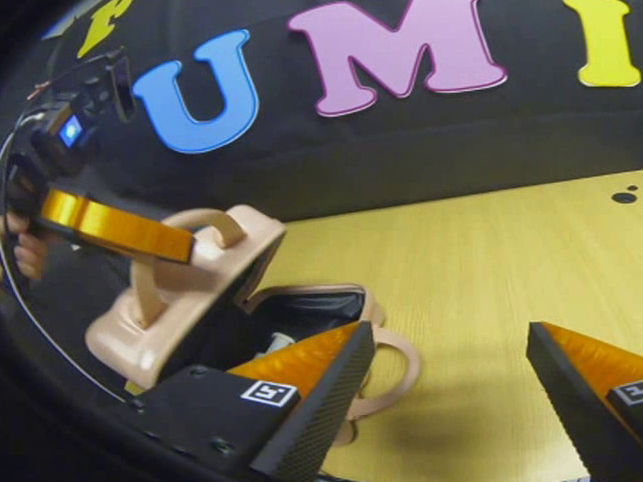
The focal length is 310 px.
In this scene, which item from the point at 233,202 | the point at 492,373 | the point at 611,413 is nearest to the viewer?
the point at 611,413

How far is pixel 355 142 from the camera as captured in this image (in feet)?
2.08

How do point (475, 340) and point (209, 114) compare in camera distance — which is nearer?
point (475, 340)

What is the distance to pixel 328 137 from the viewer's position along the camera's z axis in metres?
0.64

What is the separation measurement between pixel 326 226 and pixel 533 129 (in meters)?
0.57

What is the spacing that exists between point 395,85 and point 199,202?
0.67 m

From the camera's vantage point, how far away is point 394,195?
708 millimetres

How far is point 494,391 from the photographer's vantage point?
24.2 cm

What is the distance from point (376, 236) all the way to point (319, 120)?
0.32 metres

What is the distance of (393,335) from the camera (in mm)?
361

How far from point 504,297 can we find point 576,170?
456 mm

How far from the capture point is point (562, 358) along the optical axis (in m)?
0.08

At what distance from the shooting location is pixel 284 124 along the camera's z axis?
646 millimetres

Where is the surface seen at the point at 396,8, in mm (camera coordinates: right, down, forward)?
(74, -496, 390)

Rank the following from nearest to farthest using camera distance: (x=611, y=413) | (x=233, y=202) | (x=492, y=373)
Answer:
(x=611, y=413) → (x=492, y=373) → (x=233, y=202)

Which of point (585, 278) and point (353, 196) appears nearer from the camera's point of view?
point (585, 278)

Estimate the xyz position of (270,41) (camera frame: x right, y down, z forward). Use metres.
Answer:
(-0.175, -0.469, 0.504)

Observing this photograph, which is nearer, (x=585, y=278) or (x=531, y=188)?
(x=585, y=278)

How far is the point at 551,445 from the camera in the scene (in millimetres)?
150

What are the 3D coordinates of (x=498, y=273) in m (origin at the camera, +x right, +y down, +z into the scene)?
(0.260, 0.058, 0.394)

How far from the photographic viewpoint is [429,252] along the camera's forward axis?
52.1 centimetres

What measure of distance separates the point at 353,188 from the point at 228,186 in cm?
37.2

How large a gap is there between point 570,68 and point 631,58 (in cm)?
17.9
